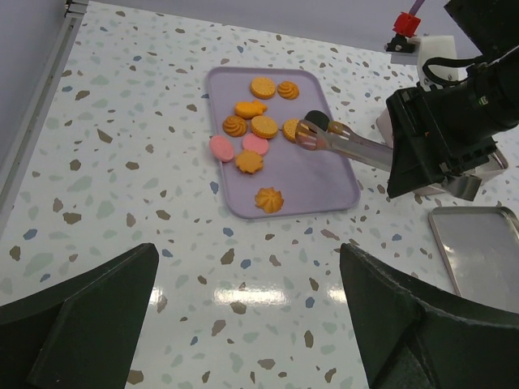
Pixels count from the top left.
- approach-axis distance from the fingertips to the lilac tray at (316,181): 28 cm
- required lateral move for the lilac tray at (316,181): right
